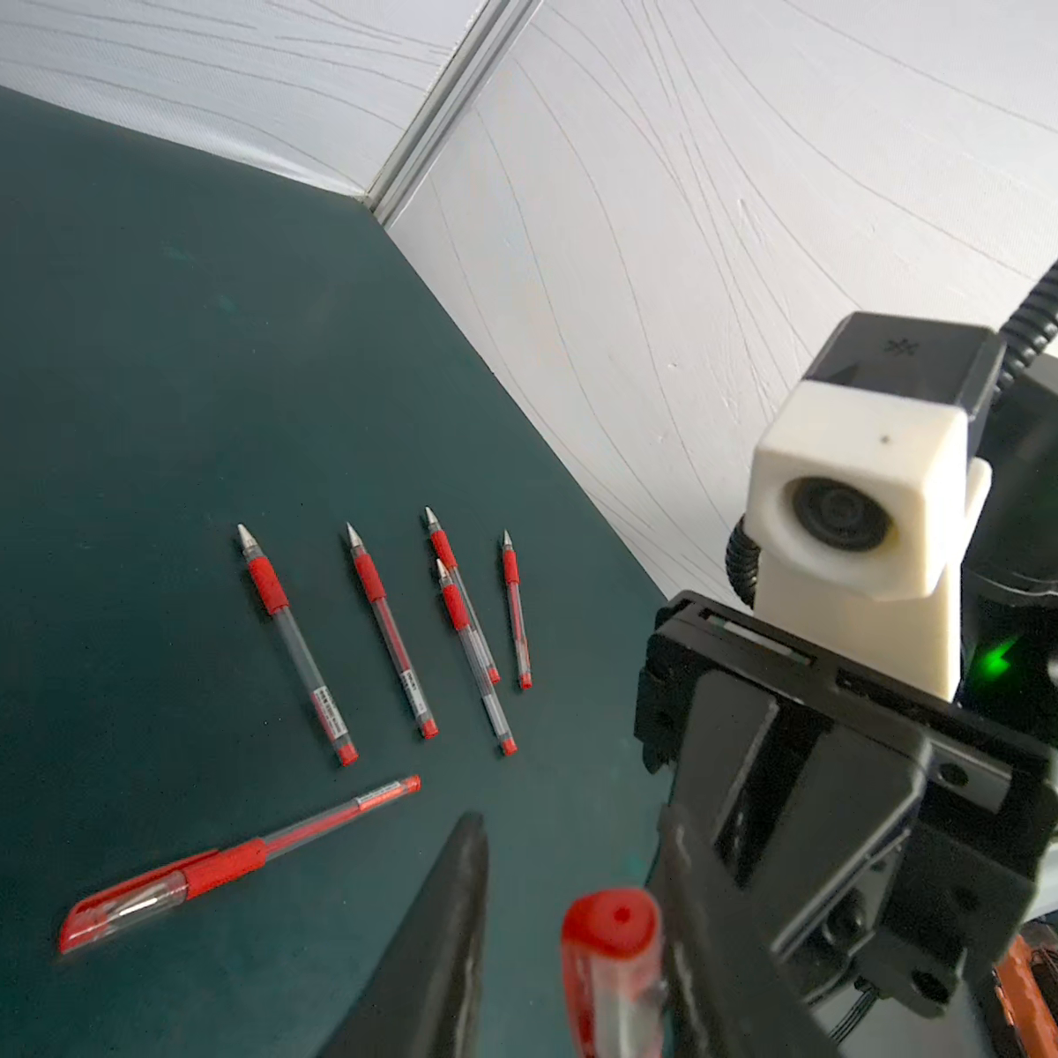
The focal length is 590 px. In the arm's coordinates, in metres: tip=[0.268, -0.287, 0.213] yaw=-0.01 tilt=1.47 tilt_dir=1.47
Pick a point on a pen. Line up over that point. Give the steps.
Pen: at (151, 894)
Spot straight below the gripper: below the picture
Gap right in the picture ≈ -0.024 m
Gap up in the picture ≈ 0.052 m
Picture right, in the arm's axes = (cos(yaw), sin(yaw)) = (cos(-0.01), sin(-0.01)) = (1.000, -0.010)
Picture up, in the arm's axes = (-sin(yaw), cos(yaw)) = (0.010, 1.000)
Move = gap right · picture right + gap up · picture up = -0.024 · (1.000, -0.010) + 0.052 · (0.010, 1.000) = (-0.023, 0.052) m
Goal = tip + move = (0.268, -0.287) + (-0.023, 0.052) = (0.245, -0.235) m
Distance to move = √((-0.023)² + 0.052²) = 0.057 m
Lined up to begin with (within 0.02 m)? 0.057 ≥ 0.02, so no
